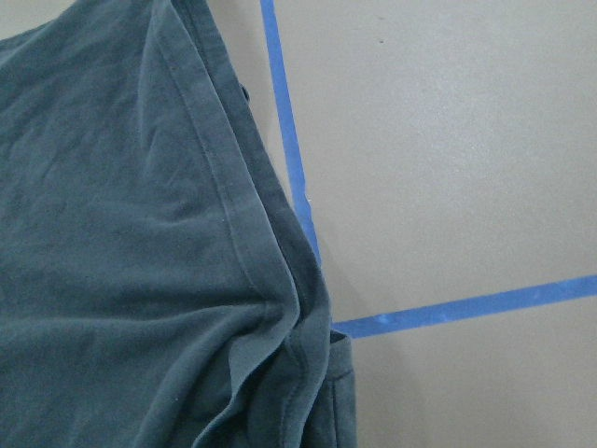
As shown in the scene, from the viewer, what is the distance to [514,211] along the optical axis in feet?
0.77

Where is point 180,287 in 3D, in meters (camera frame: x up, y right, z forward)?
(-0.036, -0.066, 0.239)

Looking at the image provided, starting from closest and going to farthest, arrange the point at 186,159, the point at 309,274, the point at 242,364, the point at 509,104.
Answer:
the point at 242,364 → the point at 309,274 → the point at 509,104 → the point at 186,159

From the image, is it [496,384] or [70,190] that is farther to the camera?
[70,190]

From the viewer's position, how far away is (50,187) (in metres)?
0.30

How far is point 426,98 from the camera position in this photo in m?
0.27

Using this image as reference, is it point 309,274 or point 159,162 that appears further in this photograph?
point 159,162

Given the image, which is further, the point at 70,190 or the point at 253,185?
the point at 70,190

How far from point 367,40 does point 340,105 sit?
5.5 cm

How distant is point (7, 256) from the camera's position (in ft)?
0.93

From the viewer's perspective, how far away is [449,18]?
291 millimetres

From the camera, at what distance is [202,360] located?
21.9 cm

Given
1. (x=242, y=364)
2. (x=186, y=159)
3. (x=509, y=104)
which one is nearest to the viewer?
(x=242, y=364)

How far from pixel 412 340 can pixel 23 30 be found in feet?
1.36

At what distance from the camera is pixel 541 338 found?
0.21 m

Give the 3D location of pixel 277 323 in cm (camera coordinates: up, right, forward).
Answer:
(-5.2, -1.1, 22.1)

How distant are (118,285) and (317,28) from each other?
22.1cm

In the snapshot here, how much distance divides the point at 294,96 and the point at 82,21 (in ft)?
0.64

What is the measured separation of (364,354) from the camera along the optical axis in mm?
223

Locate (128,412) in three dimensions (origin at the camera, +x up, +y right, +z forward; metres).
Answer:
(-0.099, -0.089, 0.224)

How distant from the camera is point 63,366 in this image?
0.791ft

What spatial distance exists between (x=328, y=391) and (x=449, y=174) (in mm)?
138

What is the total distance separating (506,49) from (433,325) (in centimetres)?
18.3
